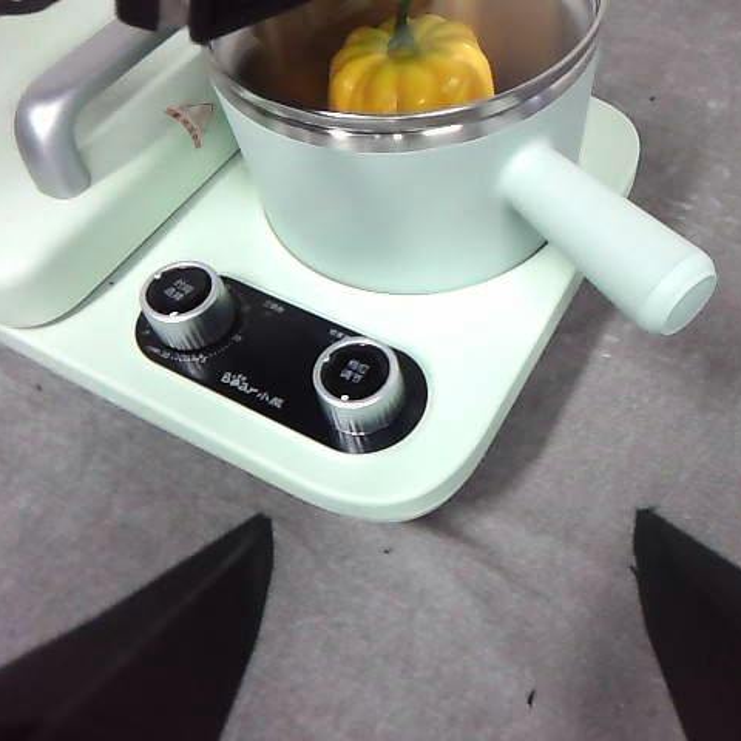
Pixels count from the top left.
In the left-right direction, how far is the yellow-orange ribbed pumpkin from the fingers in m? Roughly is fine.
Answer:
left by 0.02 m
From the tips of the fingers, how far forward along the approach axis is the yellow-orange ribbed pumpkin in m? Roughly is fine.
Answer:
0.23 m
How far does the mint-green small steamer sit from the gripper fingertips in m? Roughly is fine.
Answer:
0.16 m
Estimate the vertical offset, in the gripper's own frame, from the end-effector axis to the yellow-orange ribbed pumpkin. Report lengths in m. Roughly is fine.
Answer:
up by 0.09 m
